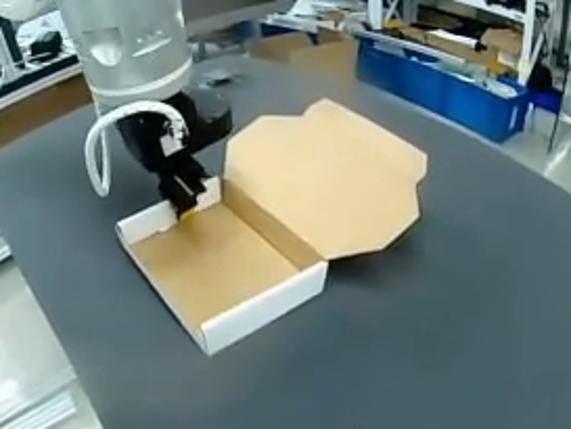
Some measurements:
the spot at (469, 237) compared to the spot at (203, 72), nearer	The spot at (469, 237)
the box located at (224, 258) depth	49 cm
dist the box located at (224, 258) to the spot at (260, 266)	4 cm
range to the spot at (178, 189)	48 cm
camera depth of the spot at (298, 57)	217 cm
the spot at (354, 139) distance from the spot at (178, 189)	22 cm
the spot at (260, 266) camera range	47 cm
